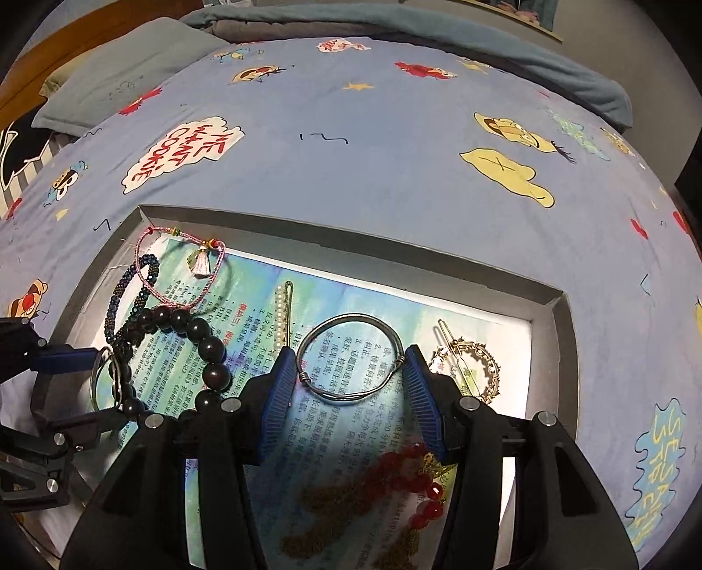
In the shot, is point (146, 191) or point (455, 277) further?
point (146, 191)

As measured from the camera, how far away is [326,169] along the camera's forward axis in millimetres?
206

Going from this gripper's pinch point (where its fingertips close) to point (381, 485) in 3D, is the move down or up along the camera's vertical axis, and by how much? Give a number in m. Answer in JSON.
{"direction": "down", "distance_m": 0.051}

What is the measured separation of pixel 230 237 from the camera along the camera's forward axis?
0.508 feet

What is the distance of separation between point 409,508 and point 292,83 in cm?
51.9

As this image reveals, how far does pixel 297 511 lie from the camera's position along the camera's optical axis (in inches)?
3.52

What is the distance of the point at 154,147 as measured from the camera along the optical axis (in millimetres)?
257

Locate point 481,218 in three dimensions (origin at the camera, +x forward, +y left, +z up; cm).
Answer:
(17.7, -9.8, 5.1)

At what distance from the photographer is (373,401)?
0.383ft

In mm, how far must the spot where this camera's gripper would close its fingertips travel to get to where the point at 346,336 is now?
13

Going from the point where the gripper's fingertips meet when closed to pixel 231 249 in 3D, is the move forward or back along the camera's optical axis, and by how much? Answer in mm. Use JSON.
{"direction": "forward", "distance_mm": 34}

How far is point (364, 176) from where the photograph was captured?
0.658 feet

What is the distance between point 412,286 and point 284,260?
75mm

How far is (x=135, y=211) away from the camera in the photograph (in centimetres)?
15.7

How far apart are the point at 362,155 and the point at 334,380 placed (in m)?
0.186

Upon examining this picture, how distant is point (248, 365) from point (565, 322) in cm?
16.1

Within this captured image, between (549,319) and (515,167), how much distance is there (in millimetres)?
186

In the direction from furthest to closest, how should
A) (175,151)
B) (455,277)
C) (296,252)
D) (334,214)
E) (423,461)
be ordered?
1. (175,151)
2. (334,214)
3. (296,252)
4. (455,277)
5. (423,461)

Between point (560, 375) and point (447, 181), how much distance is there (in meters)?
0.166

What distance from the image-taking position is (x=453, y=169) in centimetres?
20.7

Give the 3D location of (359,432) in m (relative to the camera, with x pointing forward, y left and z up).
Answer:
(0.109, -0.005, -0.065)

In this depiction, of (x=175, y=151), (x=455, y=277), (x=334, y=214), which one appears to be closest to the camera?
(x=455, y=277)

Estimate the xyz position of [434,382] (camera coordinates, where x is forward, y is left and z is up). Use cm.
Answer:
(8.9, -3.1, -3.4)

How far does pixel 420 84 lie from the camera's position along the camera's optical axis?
1.130ft

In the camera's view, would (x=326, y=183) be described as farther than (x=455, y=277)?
Yes

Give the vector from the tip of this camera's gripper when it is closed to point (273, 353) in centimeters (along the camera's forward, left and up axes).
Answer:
(0.1, 3.8, 0.3)

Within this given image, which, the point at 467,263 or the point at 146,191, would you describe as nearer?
the point at 467,263
